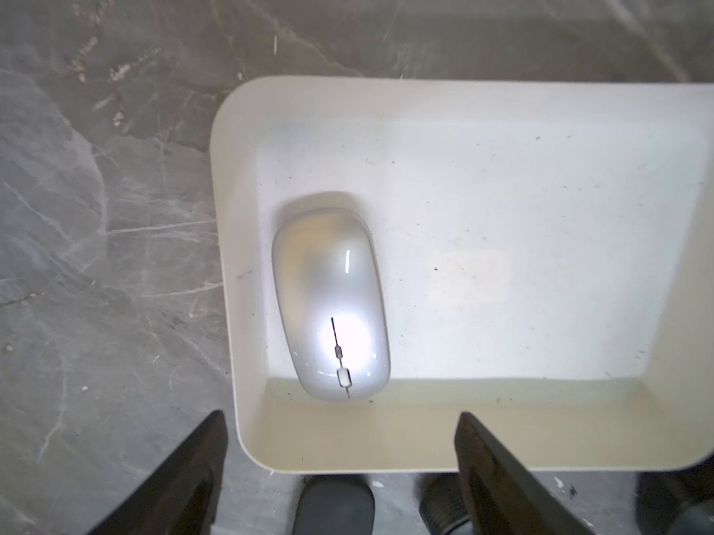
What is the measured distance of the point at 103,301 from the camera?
171mm

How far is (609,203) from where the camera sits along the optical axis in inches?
7.01

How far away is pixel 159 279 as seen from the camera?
170mm

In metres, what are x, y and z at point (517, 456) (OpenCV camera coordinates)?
(0.098, 0.110, 0.196)

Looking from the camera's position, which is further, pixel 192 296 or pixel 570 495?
pixel 570 495

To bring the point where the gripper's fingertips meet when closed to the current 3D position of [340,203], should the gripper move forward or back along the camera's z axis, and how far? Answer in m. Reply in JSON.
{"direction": "forward", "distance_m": 0.069}

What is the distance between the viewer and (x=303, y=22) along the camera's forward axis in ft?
0.465

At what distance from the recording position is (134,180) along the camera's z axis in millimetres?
154

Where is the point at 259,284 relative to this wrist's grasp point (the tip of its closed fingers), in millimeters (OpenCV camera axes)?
(-51, -39, 79)

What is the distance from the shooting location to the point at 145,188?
0.155 meters

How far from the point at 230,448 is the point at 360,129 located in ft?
0.708

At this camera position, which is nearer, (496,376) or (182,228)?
(182,228)

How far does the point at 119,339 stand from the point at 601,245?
29.7 centimetres

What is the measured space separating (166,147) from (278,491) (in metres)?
0.232

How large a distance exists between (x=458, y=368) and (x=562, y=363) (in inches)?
2.62

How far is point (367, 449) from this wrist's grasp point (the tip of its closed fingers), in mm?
107

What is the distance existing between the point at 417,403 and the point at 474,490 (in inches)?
4.83

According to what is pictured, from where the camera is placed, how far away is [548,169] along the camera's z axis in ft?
0.557

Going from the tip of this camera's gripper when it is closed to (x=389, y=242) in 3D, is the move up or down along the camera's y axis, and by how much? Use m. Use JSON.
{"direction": "up", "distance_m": 0.062}

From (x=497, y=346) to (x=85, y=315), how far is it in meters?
0.257

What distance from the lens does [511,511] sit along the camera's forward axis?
69 mm

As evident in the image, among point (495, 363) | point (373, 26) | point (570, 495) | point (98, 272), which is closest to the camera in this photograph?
point (373, 26)

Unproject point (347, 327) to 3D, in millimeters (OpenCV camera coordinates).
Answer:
(-6, 30, 163)

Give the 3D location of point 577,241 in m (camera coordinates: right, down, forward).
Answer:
(0.126, -0.014, 0.183)

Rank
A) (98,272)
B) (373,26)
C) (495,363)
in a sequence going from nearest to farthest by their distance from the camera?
(373,26), (98,272), (495,363)

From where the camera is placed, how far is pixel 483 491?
3.24 inches

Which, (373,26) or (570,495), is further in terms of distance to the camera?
(570,495)
